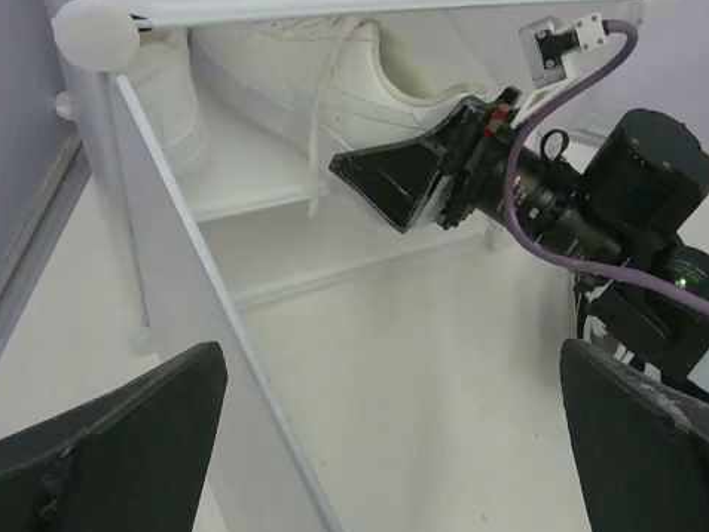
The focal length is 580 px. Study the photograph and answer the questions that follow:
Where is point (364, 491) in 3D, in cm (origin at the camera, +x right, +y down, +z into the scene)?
(0.9, 19.7, 50.2)

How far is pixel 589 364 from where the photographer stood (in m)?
0.122

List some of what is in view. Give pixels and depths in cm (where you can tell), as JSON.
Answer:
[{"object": "inner shelf", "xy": [263, 176], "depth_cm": 44.1}, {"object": "door panel", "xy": [268, 473]}]

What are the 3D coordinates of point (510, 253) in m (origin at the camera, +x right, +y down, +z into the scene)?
(0.186, -0.015, 0.680)

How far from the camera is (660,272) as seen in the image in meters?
0.366

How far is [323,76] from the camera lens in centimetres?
40.3

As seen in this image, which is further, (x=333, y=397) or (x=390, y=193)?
(x=333, y=397)

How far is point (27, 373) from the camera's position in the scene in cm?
50.4

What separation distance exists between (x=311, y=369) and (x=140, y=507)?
17.84 inches

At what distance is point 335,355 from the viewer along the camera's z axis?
0.564m

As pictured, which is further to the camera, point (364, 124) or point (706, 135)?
point (706, 135)

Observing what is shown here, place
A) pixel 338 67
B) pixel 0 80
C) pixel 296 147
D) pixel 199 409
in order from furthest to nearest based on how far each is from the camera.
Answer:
pixel 0 80
pixel 296 147
pixel 338 67
pixel 199 409

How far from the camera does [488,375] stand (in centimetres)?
58.6

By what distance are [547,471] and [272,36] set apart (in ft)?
1.485

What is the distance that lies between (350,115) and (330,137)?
25 millimetres

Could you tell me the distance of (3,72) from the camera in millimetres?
539

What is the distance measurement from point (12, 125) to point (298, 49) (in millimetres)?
332

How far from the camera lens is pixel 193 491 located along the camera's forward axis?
128mm
